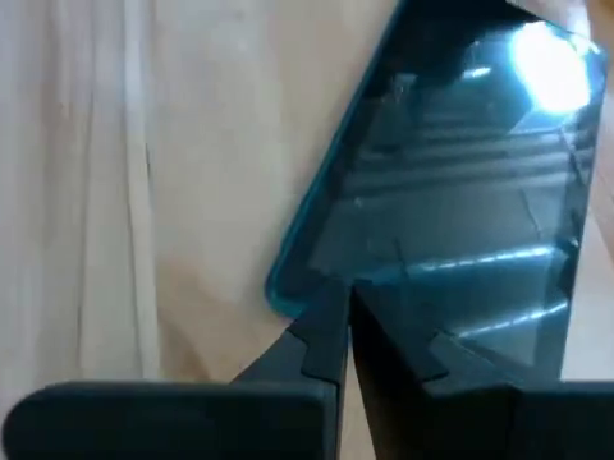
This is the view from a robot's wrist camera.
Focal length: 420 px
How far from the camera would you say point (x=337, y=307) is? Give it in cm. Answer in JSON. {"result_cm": 8.6}
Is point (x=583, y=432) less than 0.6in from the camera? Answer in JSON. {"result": false}
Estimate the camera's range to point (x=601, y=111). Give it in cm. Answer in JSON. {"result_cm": 20.2}
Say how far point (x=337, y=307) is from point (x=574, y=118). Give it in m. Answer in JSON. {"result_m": 0.181}
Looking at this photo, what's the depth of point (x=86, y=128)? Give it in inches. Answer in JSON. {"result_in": 6.3}
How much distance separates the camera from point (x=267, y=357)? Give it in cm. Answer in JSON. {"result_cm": 6.6}
